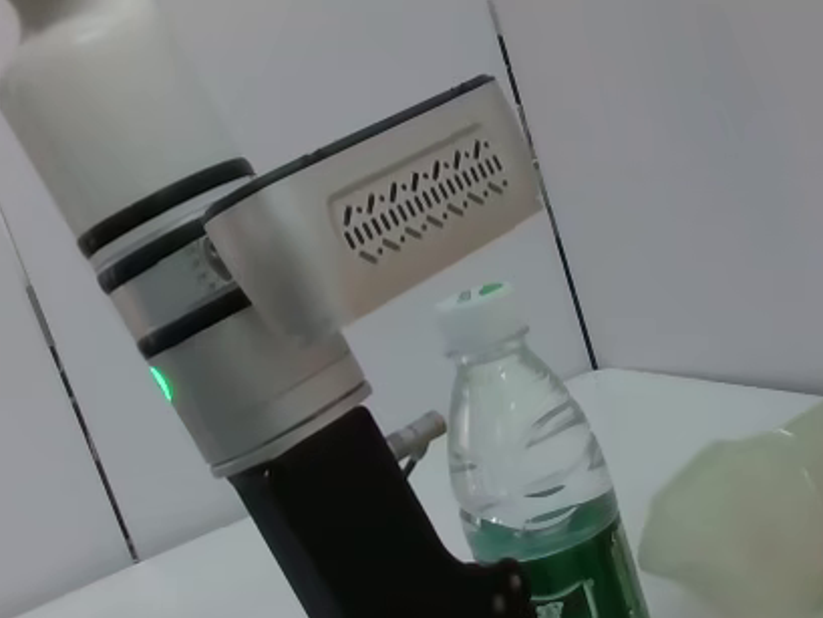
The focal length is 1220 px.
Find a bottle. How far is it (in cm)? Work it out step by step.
Pixel: (542, 536)
Opposite edges: (467, 539), (615, 493)
Apparent span = √((615 − 467)² + (539 − 493)²) = 155 px
True span ≈ 5.8 cm
Distance from the camera = focal length × true span / apparent span = 1220 × 5.8 / 155 = 45.7 cm
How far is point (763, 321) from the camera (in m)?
0.822
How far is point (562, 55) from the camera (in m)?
0.905
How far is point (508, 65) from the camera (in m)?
0.969
